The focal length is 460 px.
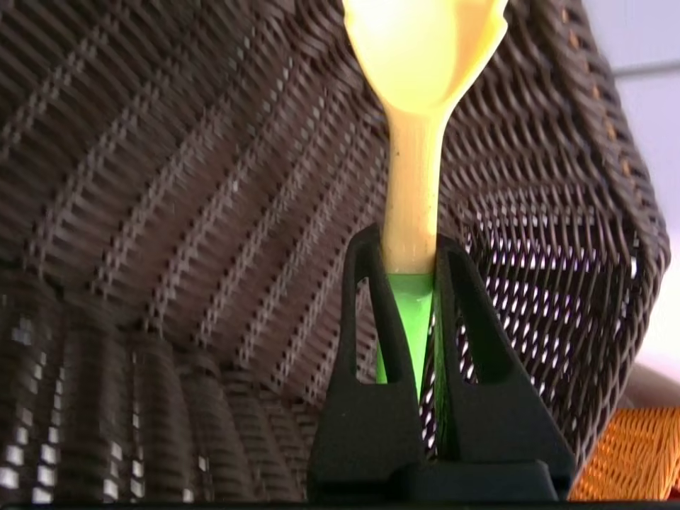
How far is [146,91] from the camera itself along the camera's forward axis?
161mm

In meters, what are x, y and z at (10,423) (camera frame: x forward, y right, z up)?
(0.108, -0.075, -0.038)

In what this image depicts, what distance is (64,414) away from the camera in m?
0.120

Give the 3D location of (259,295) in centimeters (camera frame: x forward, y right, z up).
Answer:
(20.0, -3.4, -1.8)

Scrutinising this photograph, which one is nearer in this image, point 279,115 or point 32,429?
point 32,429

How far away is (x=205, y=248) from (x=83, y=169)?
0.161 ft

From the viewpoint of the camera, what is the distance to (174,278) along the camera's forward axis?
177mm

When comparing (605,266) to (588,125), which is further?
(605,266)

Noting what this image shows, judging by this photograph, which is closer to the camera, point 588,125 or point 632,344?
point 588,125

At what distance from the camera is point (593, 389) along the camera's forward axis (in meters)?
0.205

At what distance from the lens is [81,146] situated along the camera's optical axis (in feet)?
0.499

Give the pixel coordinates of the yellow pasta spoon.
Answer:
(413, 106)

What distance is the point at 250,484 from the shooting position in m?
0.147

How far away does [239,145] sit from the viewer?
185 millimetres

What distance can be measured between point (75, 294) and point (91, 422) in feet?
0.167

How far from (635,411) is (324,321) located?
13.37 inches

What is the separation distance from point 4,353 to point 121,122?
3.13 inches

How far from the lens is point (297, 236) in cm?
20.7
